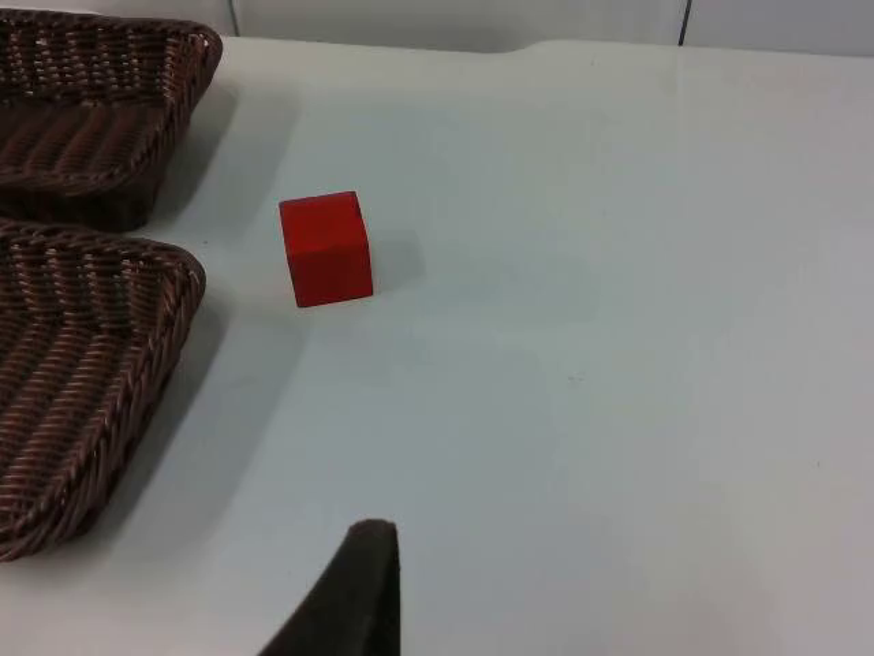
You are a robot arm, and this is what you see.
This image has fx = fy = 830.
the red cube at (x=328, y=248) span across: 49 mm
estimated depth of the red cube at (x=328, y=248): 495 mm
